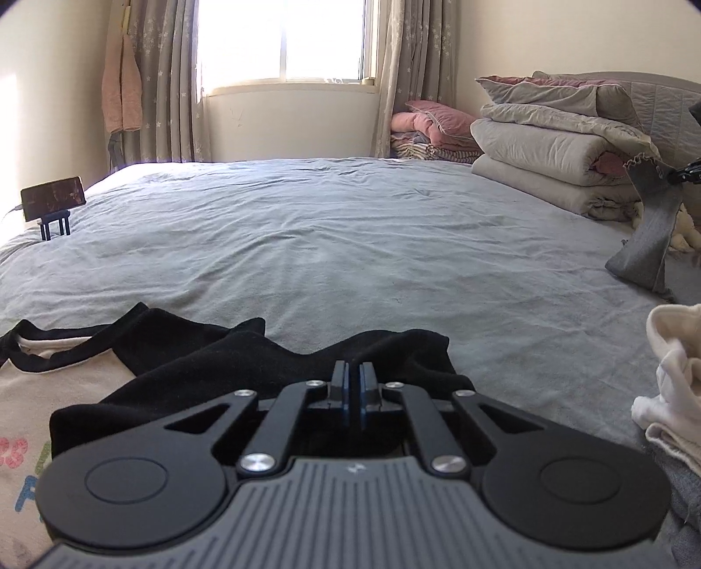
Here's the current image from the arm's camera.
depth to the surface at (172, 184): 0.824 metres.
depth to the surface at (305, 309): 0.273 metres.
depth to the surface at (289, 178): 0.852 metres.
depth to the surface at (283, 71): 1.987 metres.
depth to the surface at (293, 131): 2.135 metres.
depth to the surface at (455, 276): 0.346 metres.
